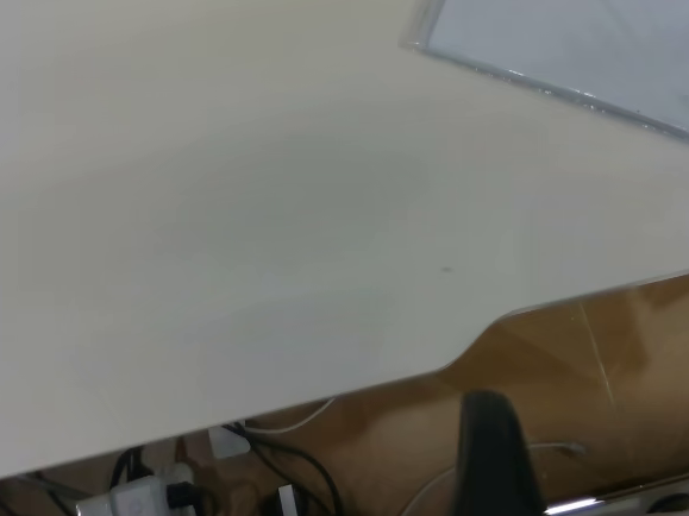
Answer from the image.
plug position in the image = 135,504
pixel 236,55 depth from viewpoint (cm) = 49.9
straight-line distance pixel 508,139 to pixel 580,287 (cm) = 10.8
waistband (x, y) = can't see any waistband
